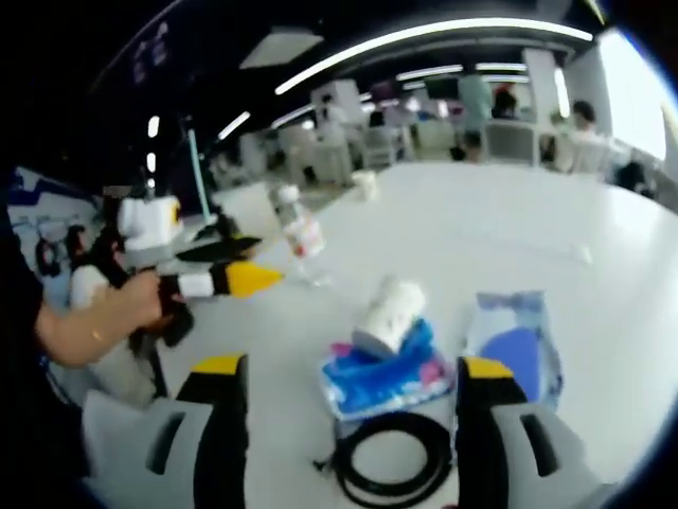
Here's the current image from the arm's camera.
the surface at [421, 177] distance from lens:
30.0 inches.
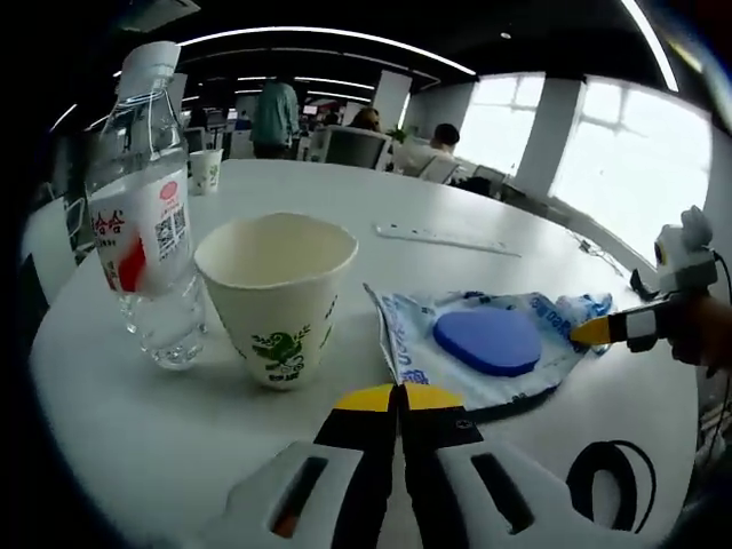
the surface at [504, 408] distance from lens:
5.5 inches.
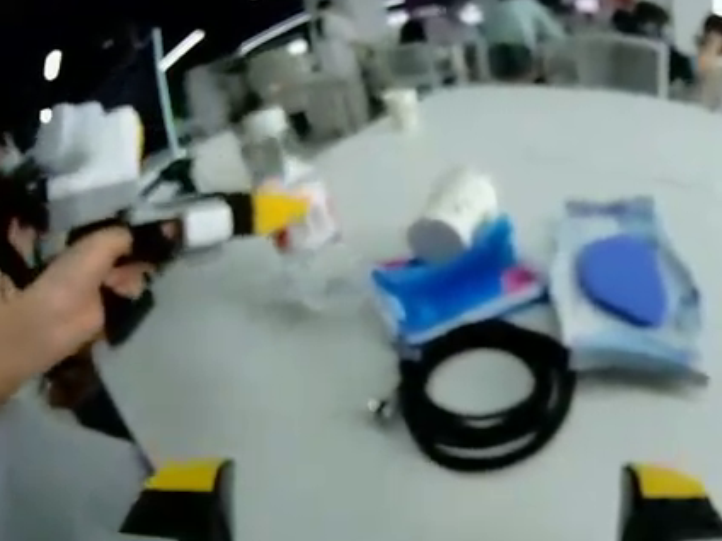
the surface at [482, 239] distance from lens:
10.8 inches.
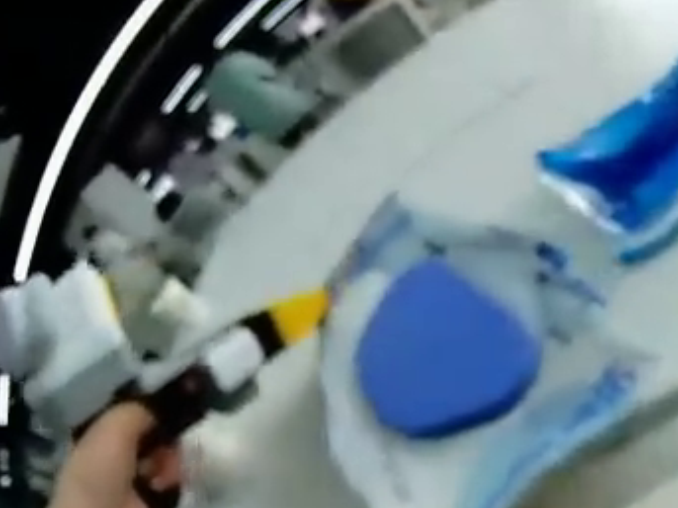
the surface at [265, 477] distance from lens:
10.1 inches.
